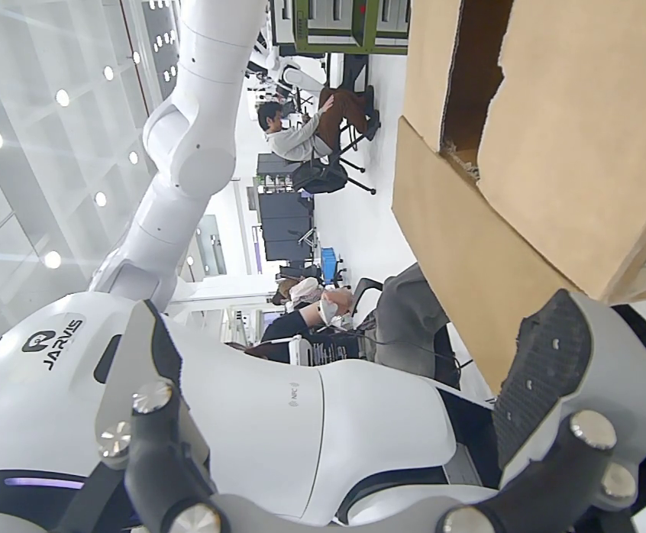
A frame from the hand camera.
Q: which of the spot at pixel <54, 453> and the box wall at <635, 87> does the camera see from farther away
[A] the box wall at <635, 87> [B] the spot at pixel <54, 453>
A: B
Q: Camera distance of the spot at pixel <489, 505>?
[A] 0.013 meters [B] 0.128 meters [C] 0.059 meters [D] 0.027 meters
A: C
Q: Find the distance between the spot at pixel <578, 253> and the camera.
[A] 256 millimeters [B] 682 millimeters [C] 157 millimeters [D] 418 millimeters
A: C
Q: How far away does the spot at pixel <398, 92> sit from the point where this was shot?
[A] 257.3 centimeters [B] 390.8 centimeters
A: A
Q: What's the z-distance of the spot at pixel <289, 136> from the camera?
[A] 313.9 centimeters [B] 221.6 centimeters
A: A
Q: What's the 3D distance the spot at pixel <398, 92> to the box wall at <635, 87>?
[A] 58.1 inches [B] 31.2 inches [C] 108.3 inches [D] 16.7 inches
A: C
